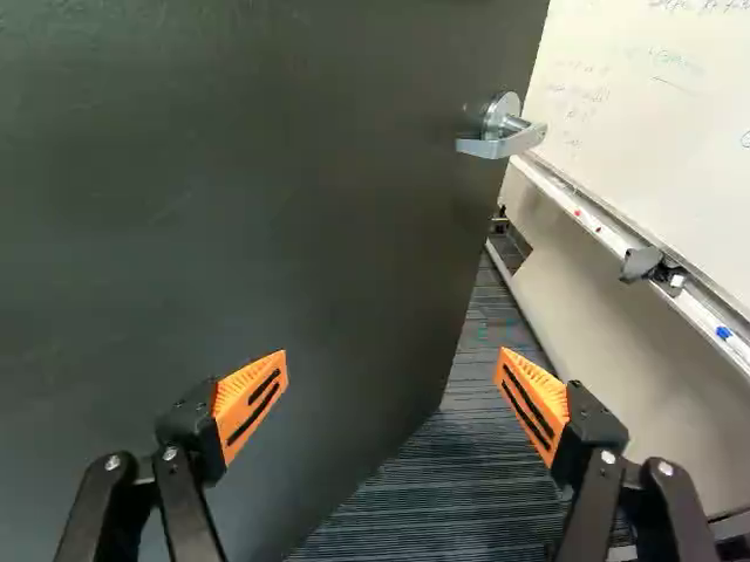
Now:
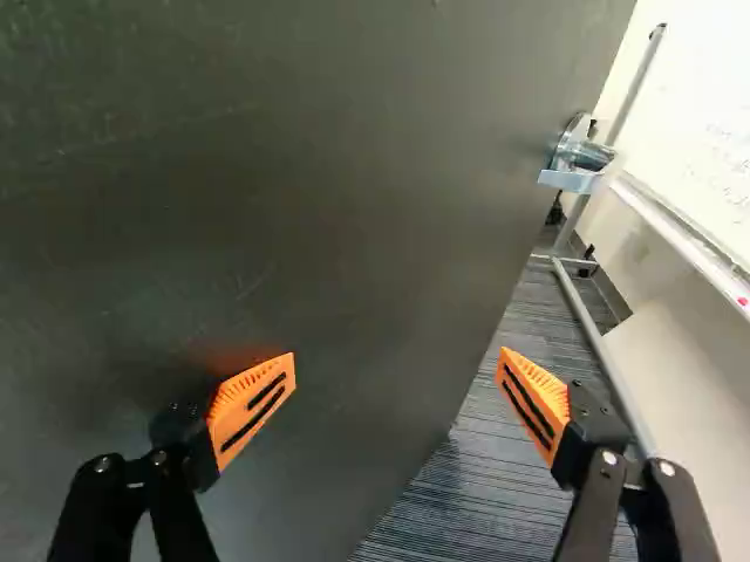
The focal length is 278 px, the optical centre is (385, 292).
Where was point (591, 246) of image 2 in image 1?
[503, 206]
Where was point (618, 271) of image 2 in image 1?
[521, 221]
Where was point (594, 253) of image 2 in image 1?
[506, 211]
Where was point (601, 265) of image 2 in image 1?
[511, 220]
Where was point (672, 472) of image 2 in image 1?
on the gripper
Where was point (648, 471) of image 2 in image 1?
on the gripper
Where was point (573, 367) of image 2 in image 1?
[494, 303]
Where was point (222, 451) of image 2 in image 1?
on the gripper
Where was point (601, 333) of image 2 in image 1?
[512, 274]
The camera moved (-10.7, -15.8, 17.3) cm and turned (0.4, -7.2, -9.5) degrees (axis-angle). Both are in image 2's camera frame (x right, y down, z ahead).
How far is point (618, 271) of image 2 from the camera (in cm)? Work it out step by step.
Match in image 1: (521, 221)
Lens distortion: small
Without the rotation = (521, 221) rotated by (-0.4, 7.2, 9.5) degrees = (578, 246)
Shift in x = 578 - 618 = -40 px
Pixels from centre = 578 - 385 = 193 px
Depth = (focal length * move right - pixels from centre * move ahead) / shift = (278 * (-10.7) - 193 * 17.3) / (-40) = (-2974.6 - 3338.9) / (-40) = -6313.5 / (-40) = 157.8 cm
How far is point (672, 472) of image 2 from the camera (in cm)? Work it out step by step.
Match in image 1: it moves with the camera, so can't triangulate
Depth ≈ 9.3 cm
